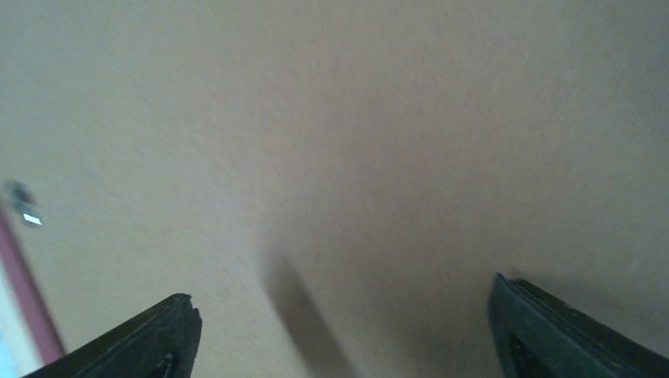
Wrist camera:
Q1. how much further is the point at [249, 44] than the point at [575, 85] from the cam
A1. approximately 3.1 centimetres

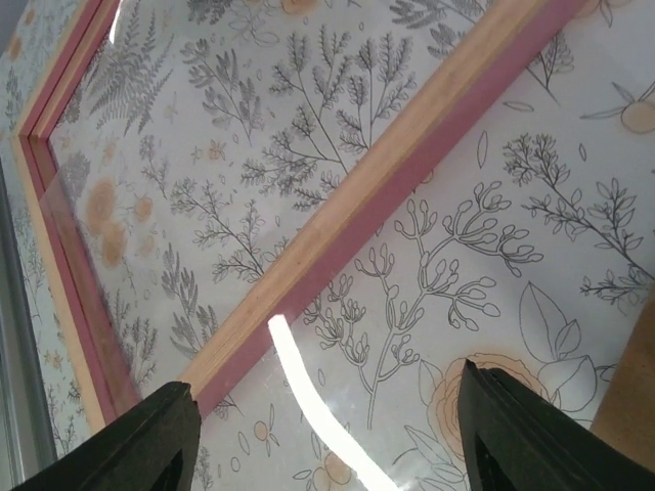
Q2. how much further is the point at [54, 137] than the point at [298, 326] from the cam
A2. approximately 18.7 centimetres

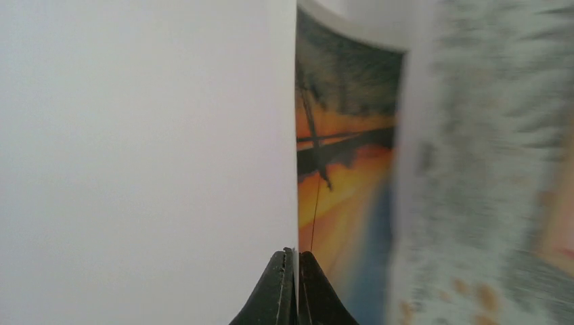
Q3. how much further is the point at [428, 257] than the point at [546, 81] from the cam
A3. approximately 16.4 centimetres

